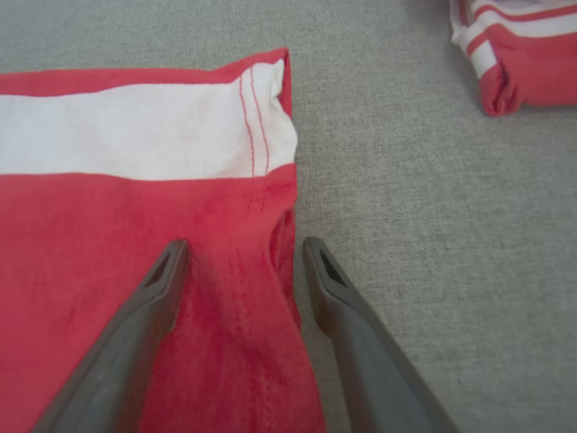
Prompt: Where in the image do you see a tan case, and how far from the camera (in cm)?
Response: No tan case visible

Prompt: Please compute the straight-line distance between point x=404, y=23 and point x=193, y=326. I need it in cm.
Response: 17.1

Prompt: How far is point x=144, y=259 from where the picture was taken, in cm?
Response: 10.4

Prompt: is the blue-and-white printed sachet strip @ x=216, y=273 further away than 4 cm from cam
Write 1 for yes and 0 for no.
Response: Not in frame

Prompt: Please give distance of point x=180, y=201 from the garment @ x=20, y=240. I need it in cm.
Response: 6.7

